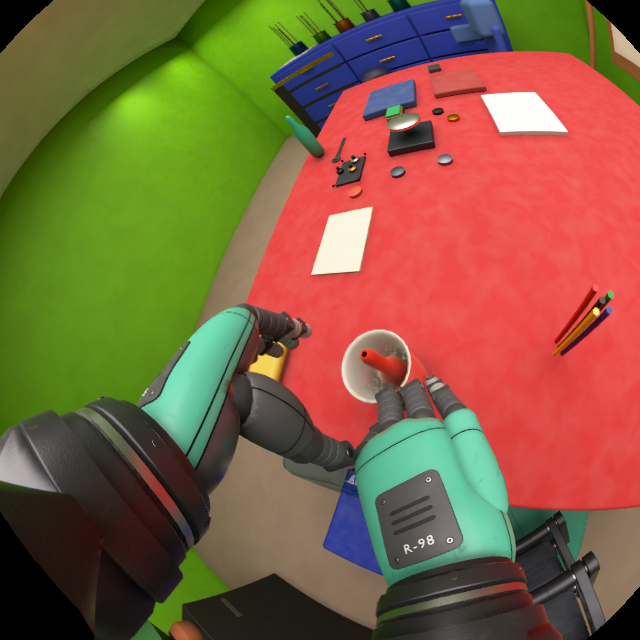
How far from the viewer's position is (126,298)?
1942 millimetres

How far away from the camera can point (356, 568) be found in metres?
0.839

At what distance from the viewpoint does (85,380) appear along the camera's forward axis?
158.6 centimetres

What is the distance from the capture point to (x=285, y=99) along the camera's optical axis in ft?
6.677

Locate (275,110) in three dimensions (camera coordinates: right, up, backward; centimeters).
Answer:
(-69.4, 326.6, -291.3)

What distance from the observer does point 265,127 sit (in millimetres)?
3063

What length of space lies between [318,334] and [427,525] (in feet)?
1.629

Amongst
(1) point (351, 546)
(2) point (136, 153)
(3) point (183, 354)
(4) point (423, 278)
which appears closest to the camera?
(3) point (183, 354)

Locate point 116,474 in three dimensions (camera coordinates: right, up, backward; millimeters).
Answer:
(-46, -35, -36)

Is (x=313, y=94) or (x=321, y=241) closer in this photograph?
(x=321, y=241)

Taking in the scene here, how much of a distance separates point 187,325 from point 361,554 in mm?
2630

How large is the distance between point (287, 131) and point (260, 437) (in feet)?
14.909

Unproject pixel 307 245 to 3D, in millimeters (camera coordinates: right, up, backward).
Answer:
(-36, 215, -702)

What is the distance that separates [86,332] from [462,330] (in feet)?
8.891

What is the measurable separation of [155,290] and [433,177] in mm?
2591

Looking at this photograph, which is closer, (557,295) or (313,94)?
(557,295)

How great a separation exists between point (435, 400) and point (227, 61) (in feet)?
14.416

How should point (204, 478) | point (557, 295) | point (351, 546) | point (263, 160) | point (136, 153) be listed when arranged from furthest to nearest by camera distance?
point (263, 160) > point (136, 153) > point (351, 546) > point (557, 295) > point (204, 478)

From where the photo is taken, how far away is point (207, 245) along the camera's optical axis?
263.8cm

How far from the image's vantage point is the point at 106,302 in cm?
177.4

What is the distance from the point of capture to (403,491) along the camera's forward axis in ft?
0.293

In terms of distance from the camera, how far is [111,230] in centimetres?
173.0

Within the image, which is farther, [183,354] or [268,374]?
[268,374]
